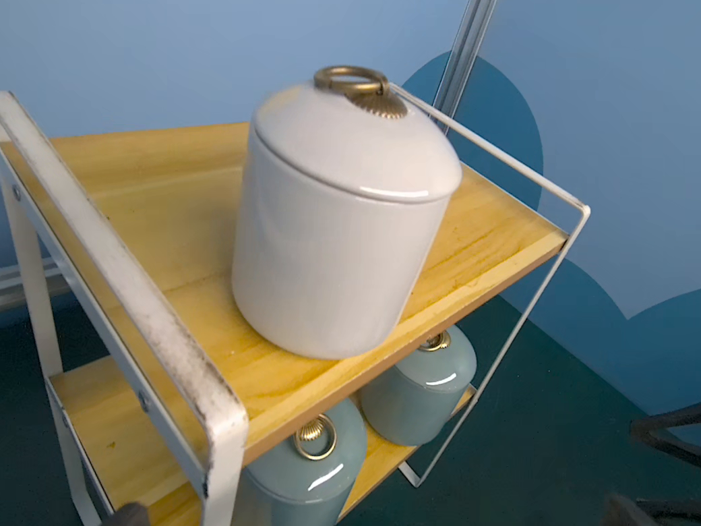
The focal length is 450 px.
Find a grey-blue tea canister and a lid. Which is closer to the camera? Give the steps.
Grey-blue tea canister: at (295, 485), depth ≈ 23.1 cm
Lid: at (349, 134), depth ≈ 13.5 cm
Comparison: 13.5 < 23.1
Closer to the camera: lid
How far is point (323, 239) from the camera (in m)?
0.139
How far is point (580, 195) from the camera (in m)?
0.774
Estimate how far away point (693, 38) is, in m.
0.622
